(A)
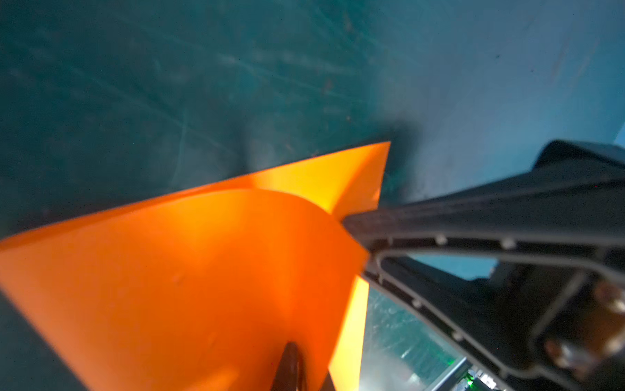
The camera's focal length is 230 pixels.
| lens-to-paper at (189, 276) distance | 6.4cm |
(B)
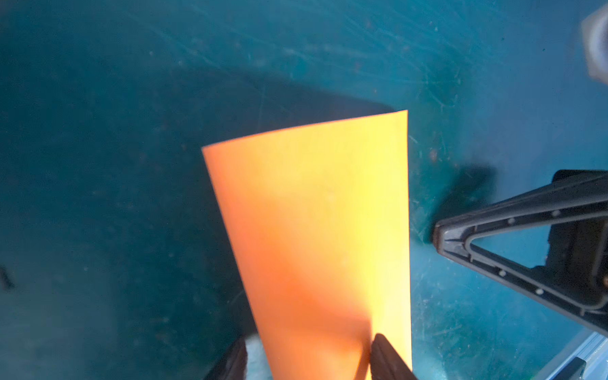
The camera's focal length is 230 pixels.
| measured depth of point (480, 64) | 12.1cm |
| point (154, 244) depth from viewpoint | 7.5cm |
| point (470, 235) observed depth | 11.5cm |
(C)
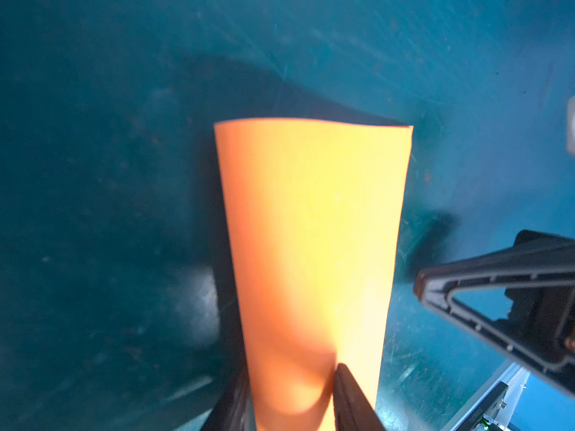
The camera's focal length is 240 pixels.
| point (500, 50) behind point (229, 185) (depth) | 6.1cm |
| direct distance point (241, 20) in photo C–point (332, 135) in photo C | 3.8cm |
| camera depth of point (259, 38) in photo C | 6.9cm |
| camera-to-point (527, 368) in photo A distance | 6.7cm |
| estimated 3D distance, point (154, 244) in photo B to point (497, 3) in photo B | 18.3cm |
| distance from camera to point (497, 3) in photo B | 11.9cm |
